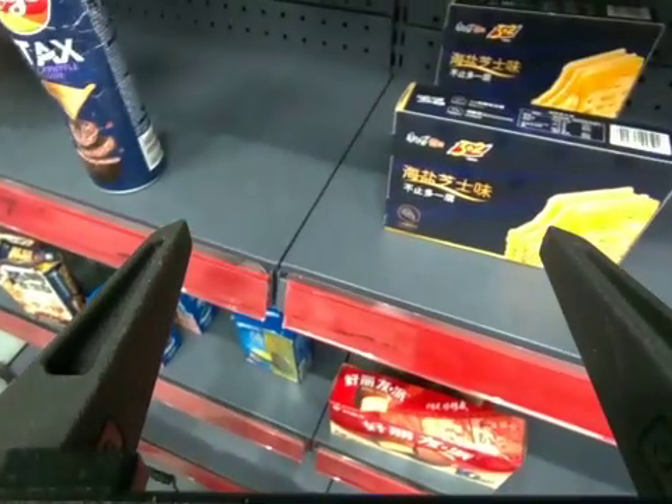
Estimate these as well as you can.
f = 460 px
For this image, is point (2, 343) less than 0.7 meters away from the camera? Return a boolean. -> false
what is distance between point (139, 349) and point (186, 440)
Measure in m. -> 1.044
Quick one: depth of point (139, 349) (m)? -> 0.090
What depth does the camera see point (457, 42) at (m)? -> 0.412
I want to know how far point (496, 153) is from the camera. Measure in m. -> 0.293
